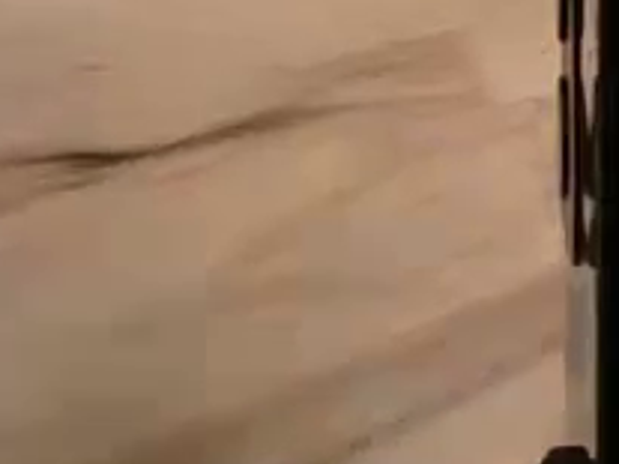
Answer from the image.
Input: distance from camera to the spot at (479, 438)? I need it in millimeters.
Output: The spot at (479, 438) sits about 192 millimeters away.
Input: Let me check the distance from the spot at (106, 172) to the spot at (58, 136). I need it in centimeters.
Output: 1.0 centimeters
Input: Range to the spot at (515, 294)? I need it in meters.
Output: The spot at (515, 294) sits about 0.216 meters away.
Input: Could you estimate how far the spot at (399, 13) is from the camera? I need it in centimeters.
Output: Its depth is about 24.4 centimeters.
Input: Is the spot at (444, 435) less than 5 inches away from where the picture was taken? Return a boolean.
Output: False
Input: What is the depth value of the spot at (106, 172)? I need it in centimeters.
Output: The spot at (106, 172) sits about 18.7 centimeters away.
